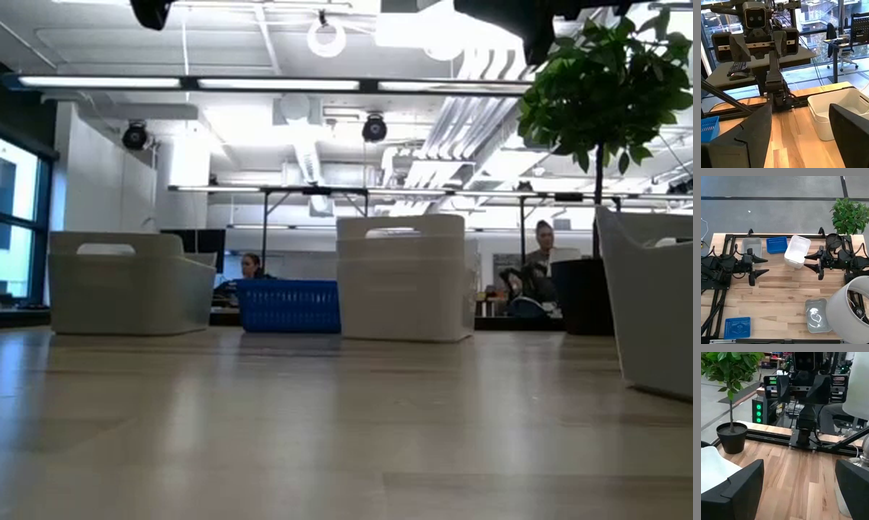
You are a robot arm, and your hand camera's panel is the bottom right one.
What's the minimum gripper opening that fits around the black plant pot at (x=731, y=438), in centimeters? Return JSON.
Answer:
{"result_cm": 9.9}
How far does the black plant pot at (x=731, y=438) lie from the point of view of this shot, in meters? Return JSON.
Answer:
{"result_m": 0.591}
